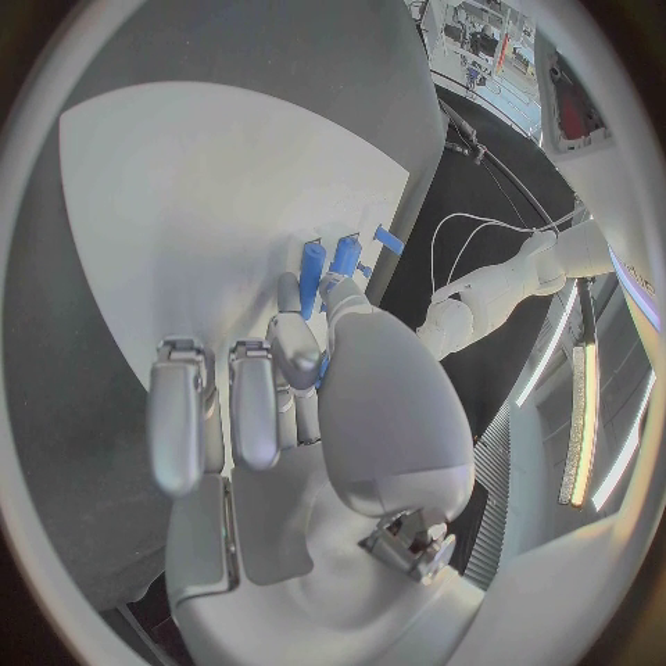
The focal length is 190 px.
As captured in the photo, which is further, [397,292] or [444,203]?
[397,292]

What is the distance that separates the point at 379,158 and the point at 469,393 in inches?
45.95

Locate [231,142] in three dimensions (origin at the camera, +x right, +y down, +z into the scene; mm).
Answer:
(-40, -65, 57)

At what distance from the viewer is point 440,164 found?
0.501 m

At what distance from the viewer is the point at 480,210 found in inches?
18.42

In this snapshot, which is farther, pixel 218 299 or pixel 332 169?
pixel 332 169

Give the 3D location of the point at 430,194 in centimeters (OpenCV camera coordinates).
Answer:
(38.6, -40.8, 55.5)

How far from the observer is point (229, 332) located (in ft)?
0.383

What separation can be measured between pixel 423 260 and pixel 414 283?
8.6cm

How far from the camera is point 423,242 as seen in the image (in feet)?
2.037

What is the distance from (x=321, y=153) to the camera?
0.102m

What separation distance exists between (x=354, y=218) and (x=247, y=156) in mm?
139

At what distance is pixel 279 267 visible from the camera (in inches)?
5.06

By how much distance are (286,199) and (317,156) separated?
0.107 ft

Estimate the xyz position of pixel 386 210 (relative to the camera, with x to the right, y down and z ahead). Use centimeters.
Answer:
(9.2, -15.0, 25.4)

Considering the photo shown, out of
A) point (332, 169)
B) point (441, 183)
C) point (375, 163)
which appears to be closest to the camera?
point (332, 169)

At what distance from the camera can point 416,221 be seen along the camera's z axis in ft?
2.002

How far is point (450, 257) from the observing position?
58.1 centimetres

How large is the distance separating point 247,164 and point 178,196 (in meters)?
0.034

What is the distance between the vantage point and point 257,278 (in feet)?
0.379

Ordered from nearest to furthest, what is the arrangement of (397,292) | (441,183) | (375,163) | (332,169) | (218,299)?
1. (218,299)
2. (332,169)
3. (375,163)
4. (441,183)
5. (397,292)

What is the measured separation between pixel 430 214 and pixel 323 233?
65.7cm

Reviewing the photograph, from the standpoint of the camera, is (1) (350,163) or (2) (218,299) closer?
(2) (218,299)
